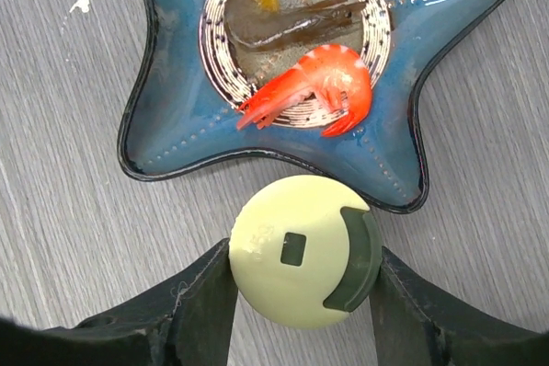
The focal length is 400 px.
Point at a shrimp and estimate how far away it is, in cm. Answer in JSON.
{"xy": [330, 72], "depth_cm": 20.7}
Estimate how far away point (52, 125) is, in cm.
22.2
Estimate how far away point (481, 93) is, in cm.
23.1
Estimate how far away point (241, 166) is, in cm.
22.6
